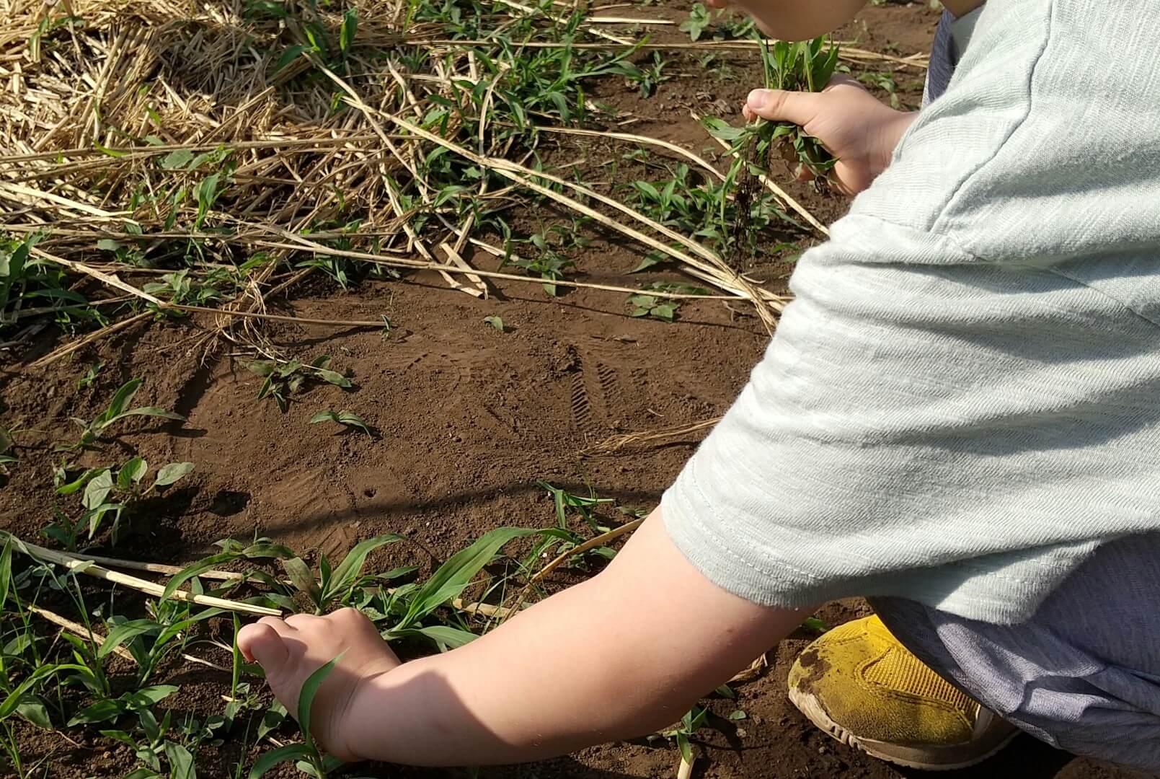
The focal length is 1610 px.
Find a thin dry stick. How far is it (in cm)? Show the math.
Position in the image: (474, 270)
Endpoints: (257, 243), (735, 298)
Apparent span = sqrt((735 - 257)^2 + (298 - 243)^2) = 481 px
Physical span: about 34.0 cm
Distance = focal length * physical span / apparent span = 1610 * 34.0 / 481 = 113.8 cm
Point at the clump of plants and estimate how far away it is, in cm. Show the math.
Position in the image: (778, 133)
Endpoints: (735, 245), (820, 36)
Apparent span = sqrt((820 - 735)^2 + (245 - 36)^2) = 226 px
Physical span: about 15.1 cm
Distance = focal length * physical span / apparent span = 1610 * 15.1 / 226 = 107.6 cm
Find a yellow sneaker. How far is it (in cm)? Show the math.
Position in the image: (891, 702)
Endpoints: (798, 656), (995, 751)
Apparent span = sqrt((995 - 798)^2 + (751 - 656)^2) = 219 px
Physical span: about 12.0 cm
Distance = focal length * physical span / apparent span = 1610 * 12.0 / 219 = 88.2 cm
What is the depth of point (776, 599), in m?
0.695
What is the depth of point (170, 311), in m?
1.086
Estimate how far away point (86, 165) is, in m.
1.205
